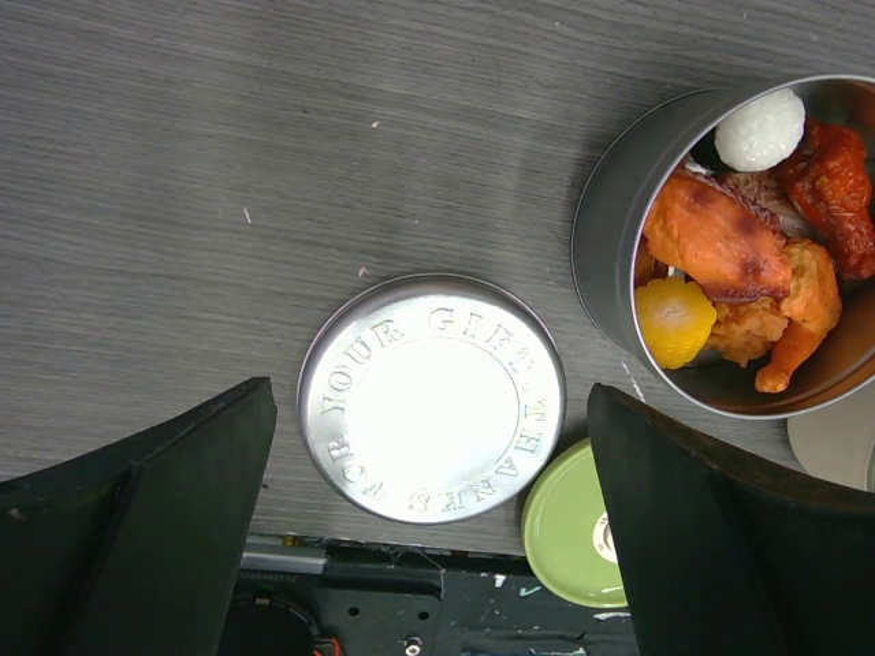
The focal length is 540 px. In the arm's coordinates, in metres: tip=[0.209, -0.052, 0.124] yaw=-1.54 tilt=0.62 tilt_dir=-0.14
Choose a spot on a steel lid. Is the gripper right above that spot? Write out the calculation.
Steel lid: at (432, 383)
Where the gripper would land: (407, 309)
Offset right in the image ≈ 0.012 m
Offset up in the image ≈ -0.037 m
Image right, in the arm's axes = (cos(yaw), sin(yaw)) = (cos(-1.54), sin(-1.54)) = (0.031, -1.000)
Image up, in the arm's axes = (-sin(yaw), cos(yaw)) = (1.000, 0.031)
Move = offset right × image right + offset up × image up = 0.012 × (0.031, -1.000) + (-0.037) × (1.000, 0.031) = (-0.037, -0.013) m
Goal = tip + move = (0.209, -0.052) + (-0.037, -0.013) = (0.172, -0.065) m
Distance to move = √((-0.037)² + (-0.013)²) = 0.039 m
Lined up (within 0.02 m)? 0.039 ≥ 0.02, so no
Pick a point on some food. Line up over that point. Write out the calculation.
Food: at (760, 133)
Where the gripper would land: (407, 309)
Offset right in the image ≈ 0.130 m
Offset up in the image ≈ 0.075 m
Image right, in the arm's axes = (cos(yaw), sin(yaw)) = (cos(-1.54), sin(-1.54)) = (0.031, -1.000)
Image up, in the arm's axes = (-sin(yaw), cos(yaw)) = (1.000, 0.031)
Move = offset right × image right + offset up × image up = 0.130 × (0.031, -1.000) + 0.075 × (1.000, 0.031) = (0.079, -0.128) m
Goal = tip + move = (0.209, -0.052) + (0.079, -0.128) = (0.288, -0.180) m
Distance to move = √(0.079² + (-0.128)²) = 0.150 m
Lined up already (within 0.02 m)? 0.150 ≥ 0.02, so no
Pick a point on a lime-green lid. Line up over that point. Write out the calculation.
Lime-green lid: at (566, 532)
Where the gripper would land: (407, 309)
Offset right in the image ≈ 0.087 m
Offset up in the image ≈ -0.130 m
Image right, in the arm's axes = (cos(yaw), sin(yaw)) = (cos(-1.54), sin(-1.54)) = (0.031, -1.000)
Image up, in the arm's axes = (-sin(yaw), cos(yaw)) = (1.000, 0.031)
Move = offset right × image right + offset up × image up = 0.087 × (0.031, -1.000) + (-0.130) × (1.000, 0.031) = (-0.127, -0.091) m
Goal = tip + move = (0.209, -0.052) + (-0.127, -0.091) = (0.082, -0.143) m
Distance to move = √((-0.127)² + (-0.091)²) = 0.156 m
Lined up already (within 0.02 m)? 0.156 ≥ 0.02, so no
